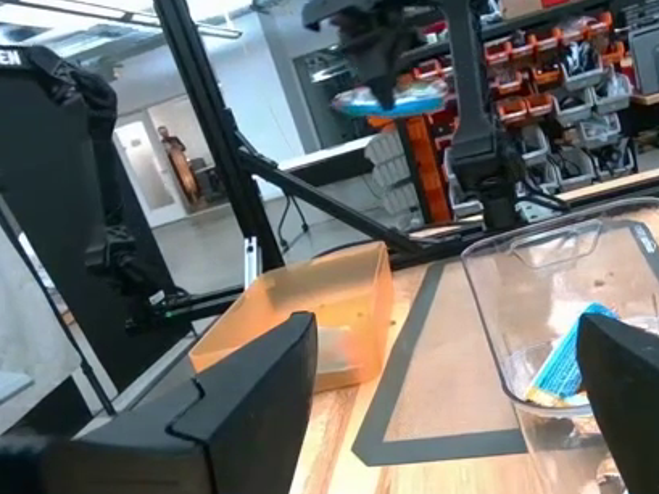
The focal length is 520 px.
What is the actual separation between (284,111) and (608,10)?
3.640 m

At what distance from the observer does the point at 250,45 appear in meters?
5.177

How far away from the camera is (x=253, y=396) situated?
0.072 meters

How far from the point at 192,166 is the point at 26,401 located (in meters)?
2.952

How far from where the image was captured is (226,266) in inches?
178.90

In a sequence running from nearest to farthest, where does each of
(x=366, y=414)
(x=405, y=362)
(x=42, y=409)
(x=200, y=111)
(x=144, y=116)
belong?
(x=366, y=414) < (x=405, y=362) < (x=200, y=111) < (x=42, y=409) < (x=144, y=116)

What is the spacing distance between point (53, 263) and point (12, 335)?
1.330 ft

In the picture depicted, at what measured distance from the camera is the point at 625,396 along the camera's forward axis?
0.081m

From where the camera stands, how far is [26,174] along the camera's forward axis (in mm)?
2688

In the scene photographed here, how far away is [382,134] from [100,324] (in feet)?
6.026

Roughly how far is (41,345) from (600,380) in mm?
2875

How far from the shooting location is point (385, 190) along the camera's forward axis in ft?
10.049

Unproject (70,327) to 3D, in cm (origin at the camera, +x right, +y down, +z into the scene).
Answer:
(-125.6, 39.5, 273.5)

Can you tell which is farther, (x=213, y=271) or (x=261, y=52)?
(x=261, y=52)

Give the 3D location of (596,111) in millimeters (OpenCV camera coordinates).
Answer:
(1121, -569, 2045)

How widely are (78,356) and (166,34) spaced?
2.391m

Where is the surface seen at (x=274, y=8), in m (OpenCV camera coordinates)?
(-0.512, -2.310, 5.122)

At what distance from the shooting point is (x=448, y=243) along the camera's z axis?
2.482 feet

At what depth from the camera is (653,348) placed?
0.080 meters

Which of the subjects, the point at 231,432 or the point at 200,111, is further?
the point at 200,111

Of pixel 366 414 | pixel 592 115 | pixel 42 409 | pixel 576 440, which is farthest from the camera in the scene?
pixel 42 409

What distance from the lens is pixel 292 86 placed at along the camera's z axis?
17.161ft

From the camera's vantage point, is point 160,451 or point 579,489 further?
point 579,489
